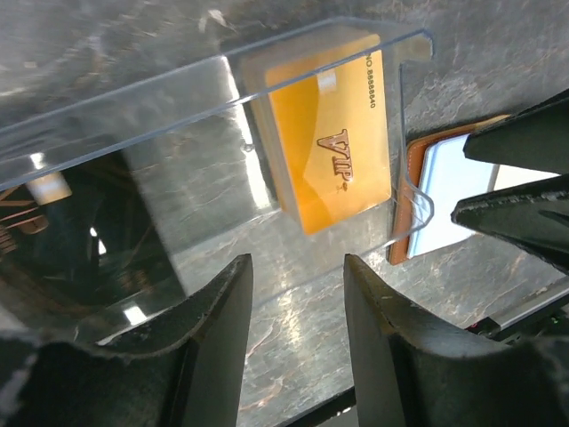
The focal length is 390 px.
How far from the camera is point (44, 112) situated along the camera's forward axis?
0.529 feet

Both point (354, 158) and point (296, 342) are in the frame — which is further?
point (296, 342)

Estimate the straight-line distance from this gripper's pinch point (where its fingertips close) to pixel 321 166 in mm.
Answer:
54

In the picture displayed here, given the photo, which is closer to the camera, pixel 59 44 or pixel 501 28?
pixel 59 44

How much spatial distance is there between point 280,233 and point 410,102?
4.40 inches

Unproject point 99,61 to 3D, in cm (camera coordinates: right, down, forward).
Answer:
(-7.5, -6.2, 16.0)

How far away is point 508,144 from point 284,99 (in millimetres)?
113

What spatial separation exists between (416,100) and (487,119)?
0.065 metres

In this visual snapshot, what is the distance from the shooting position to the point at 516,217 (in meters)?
0.154

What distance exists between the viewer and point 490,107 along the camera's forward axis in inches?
10.05

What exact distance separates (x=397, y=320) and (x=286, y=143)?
105mm

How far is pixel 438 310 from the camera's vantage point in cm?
36.0

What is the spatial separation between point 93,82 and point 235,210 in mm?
93

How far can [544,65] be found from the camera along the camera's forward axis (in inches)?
10.05

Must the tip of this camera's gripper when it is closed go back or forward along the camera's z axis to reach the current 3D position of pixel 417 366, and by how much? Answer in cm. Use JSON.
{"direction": "back", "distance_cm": 9.4}

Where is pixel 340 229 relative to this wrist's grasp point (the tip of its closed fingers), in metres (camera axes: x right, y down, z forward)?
(0.032, -0.009, 0.108)

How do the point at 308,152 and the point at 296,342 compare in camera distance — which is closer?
the point at 308,152

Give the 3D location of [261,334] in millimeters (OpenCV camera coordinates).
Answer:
(-16, 87, 280)

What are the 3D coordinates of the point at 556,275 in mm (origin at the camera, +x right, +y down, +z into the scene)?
(312, 71, 424)

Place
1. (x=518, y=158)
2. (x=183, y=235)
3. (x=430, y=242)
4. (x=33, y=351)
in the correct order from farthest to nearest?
1. (x=430, y=242)
2. (x=183, y=235)
3. (x=518, y=158)
4. (x=33, y=351)

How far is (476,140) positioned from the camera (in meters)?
0.189

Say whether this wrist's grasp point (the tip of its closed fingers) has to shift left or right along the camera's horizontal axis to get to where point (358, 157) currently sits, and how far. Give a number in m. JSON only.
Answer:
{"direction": "right", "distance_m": 0.031}

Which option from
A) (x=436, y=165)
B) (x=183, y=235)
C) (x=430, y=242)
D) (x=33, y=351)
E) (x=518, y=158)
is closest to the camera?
(x=33, y=351)

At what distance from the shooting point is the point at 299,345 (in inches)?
11.93

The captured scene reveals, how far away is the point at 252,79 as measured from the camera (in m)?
0.184

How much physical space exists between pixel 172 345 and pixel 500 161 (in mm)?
186

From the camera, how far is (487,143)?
7.36 inches
